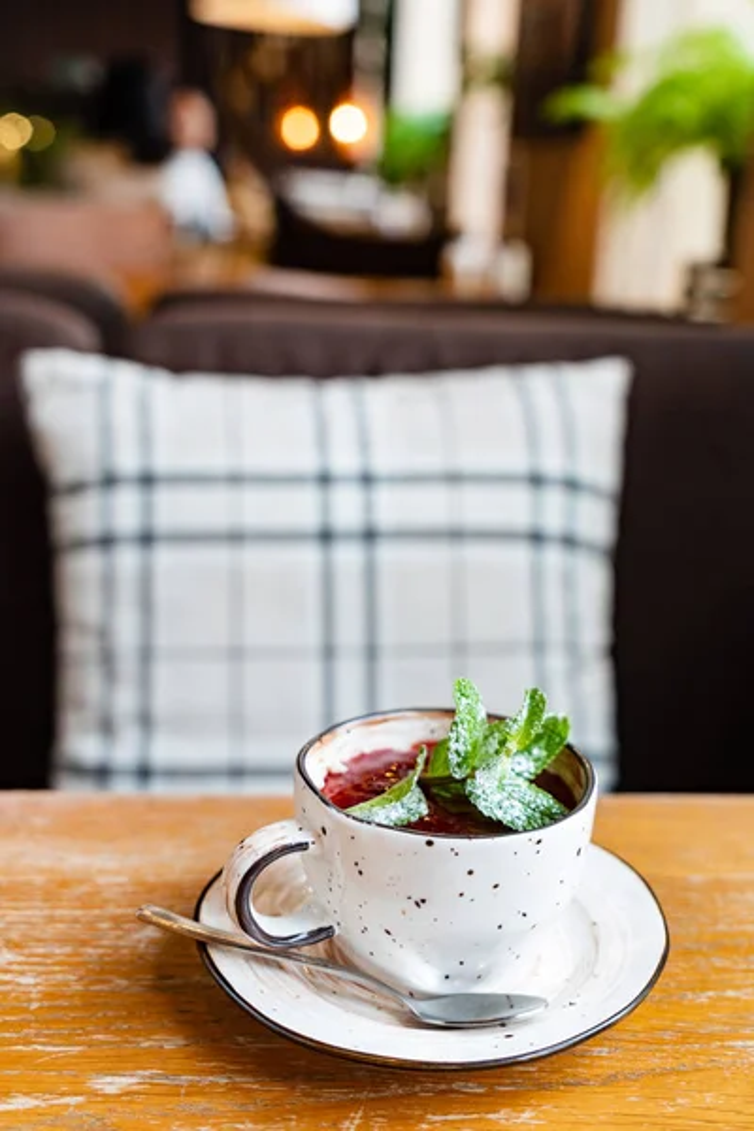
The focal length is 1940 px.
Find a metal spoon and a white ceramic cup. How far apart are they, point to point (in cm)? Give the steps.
Metal spoon: pixel (423, 1005), depth ≈ 67.8 cm
White ceramic cup: pixel (411, 873), depth ≈ 65.4 cm
Gap across the image ≈ 5.0 cm
Depth gap = 67.8 - 65.4 = 2.4 cm
Straight-line distance = √(gap across the image² + depth gap²) = √(5.0² + 2.4²) = 5.5 cm
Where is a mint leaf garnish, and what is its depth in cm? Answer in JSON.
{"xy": [481, 768], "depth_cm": 68.6}
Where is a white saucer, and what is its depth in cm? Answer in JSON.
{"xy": [385, 1033], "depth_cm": 66.6}
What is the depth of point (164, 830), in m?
0.835
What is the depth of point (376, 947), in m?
0.680
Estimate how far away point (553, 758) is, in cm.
70.2
